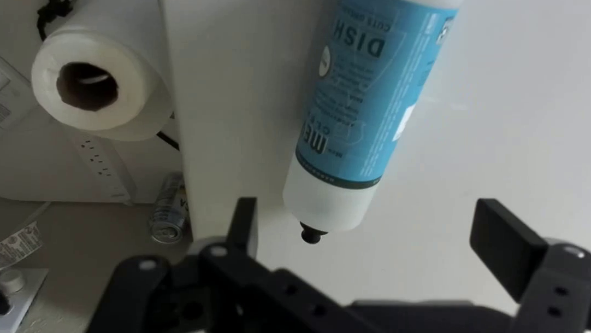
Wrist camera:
The 3D distance between pixel [241, 181] and the bottle at [366, 90] comes to 150 mm.
From the lens, the bottle at [366, 90] is about 216 mm away.
Between pixel [241, 181] and pixel [423, 11], the greater distance from the camera belongs to pixel [241, 181].
The distance separating pixel [506, 330] and pixel [159, 78] is roughly 284 mm.
For pixel [506, 330] versus pixel [426, 238], the deeper object is pixel [426, 238].
Pixel [159, 78] has a depth from the camera of 302 mm.
The camera's distance to pixel [44, 60] comes out to 287 mm.
